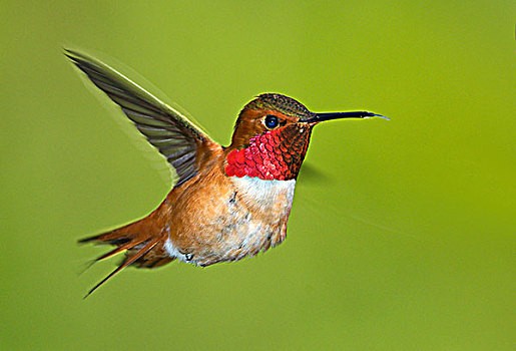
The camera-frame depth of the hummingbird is 170 mm.
